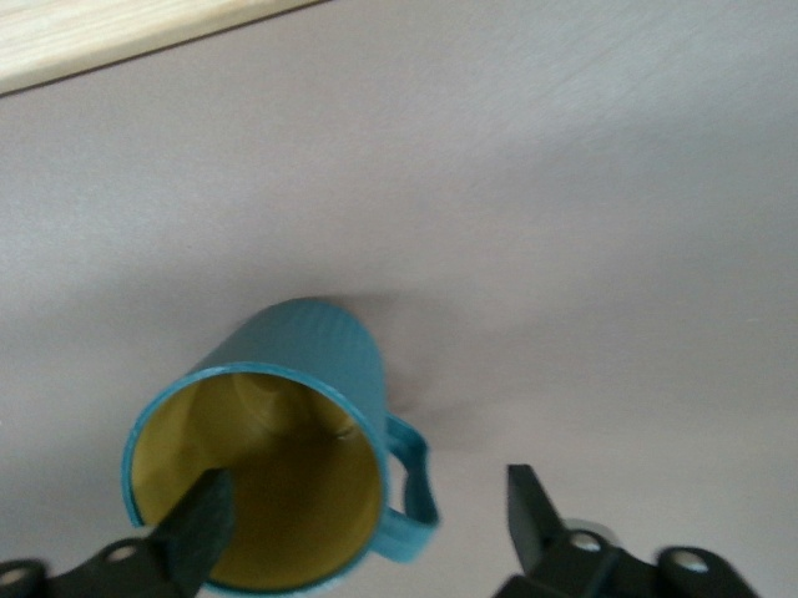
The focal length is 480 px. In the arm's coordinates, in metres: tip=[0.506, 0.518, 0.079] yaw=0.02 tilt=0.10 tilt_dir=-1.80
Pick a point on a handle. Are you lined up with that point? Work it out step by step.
Handle: pixel (405, 532)
Going straight down, the gripper lands at: (370, 476)
Gap right in the image: about 0.012 m
Gap up in the image: about -0.016 m
Image right, in the arm's axes = (cos(yaw), sin(yaw)) = (cos(0.02), sin(0.02)) = (1.000, 0.020)
Image up, in the arm's axes = (-sin(yaw), cos(yaw)) = (-0.020, 1.000)
Move = gap right * image right + gap up * image up = 0.012 * (1.000, 0.020) + (-0.016) * (-0.020, 1.000) = (0.012, -0.016) m
Goal = tip + move = (0.506, 0.518) + (0.012, -0.016) = (0.518, 0.502) m
Length of the move = sqrt(0.012^2 + (-0.016)^2) = 0.02000 m
Lined up (within 0.02 m)? 0.02000 >= 0.02, so no
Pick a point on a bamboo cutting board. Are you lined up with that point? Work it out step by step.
Bamboo cutting board: pixel (51, 37)
Going straight down, the gripper lands at: (370, 476)
Gap right in the image: about -0.138 m
Gap up in the image: about 0.162 m
Image right, in the arm's axes = (cos(yaw), sin(yaw)) = (cos(0.02), sin(0.02)) = (1.000, 0.020)
Image up, in the arm's axes = (-sin(yaw), cos(yaw)) = (-0.020, 1.000)
Move = gap right * image right + gap up * image up = -0.138 * (1.000, 0.020) + 0.162 * (-0.020, 1.000) = (-0.141, 0.159) m
Goal = tip + move = (0.506, 0.518) + (-0.141, 0.159) = (0.365, 0.677) m
Length of the move = sqrt((-0.141)^2 + 0.159^2) = 0.213 m
Lined up (within 0.02 m)? 0.213 >= 0.02, so no
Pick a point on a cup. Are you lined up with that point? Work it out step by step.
Cup: pixel (283, 410)
Going straight down, the gripper lands at: (370, 476)
Gap right in the image: about -0.046 m
Gap up in the image: about -0.004 m
Image right, in the arm's axes = (cos(yaw), sin(yaw)) = (cos(0.02), sin(0.02)) = (1.000, 0.020)
Image up, in the arm's axes = (-sin(yaw), cos(yaw)) = (-0.020, 1.000)
Move = gap right * image right + gap up * image up = -0.046 * (1.000, 0.020) + (-0.004) * (-0.020, 1.000) = (-0.046, -0.005) m
Goal = tip + move = (0.506, 0.518) + (-0.046, -0.005) = (0.460, 0.513) m
Length of the move = sqrt((-0.046)^2 + (-0.005)^2) = 0.046 m
Lined up (within 0.02 m)? 0.046 >= 0.02, so no
